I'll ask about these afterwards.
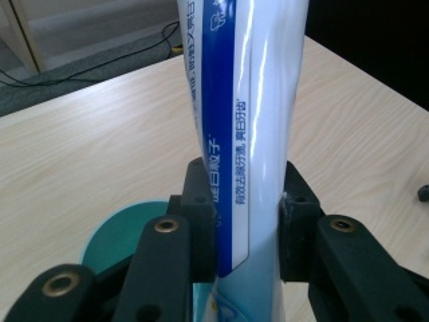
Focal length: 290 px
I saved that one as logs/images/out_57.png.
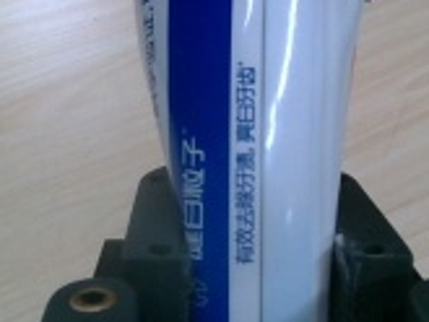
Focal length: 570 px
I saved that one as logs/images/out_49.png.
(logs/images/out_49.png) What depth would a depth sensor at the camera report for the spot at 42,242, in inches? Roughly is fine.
It's roughly 9 in from the lens.
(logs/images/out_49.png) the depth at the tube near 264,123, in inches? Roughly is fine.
Its depth is about 3 in.
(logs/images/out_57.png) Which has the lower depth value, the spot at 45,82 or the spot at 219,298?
It's the spot at 219,298.
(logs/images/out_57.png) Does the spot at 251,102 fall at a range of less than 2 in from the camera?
No.
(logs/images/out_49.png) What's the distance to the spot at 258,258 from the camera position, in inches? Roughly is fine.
It's about 3 in away.
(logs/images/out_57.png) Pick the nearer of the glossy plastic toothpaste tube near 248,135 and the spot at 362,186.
The closer one is the glossy plastic toothpaste tube near 248,135.
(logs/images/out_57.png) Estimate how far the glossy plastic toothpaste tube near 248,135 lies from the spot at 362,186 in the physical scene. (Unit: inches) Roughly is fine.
Approximately 13 in.
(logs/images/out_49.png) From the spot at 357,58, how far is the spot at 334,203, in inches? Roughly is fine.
~10 in
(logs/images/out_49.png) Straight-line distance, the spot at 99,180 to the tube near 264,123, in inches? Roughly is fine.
Around 7 in, point to point.
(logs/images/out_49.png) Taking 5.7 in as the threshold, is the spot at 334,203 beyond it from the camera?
No.
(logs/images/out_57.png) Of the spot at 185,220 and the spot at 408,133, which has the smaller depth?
Should be the spot at 185,220.
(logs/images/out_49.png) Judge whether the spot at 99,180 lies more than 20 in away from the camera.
No.
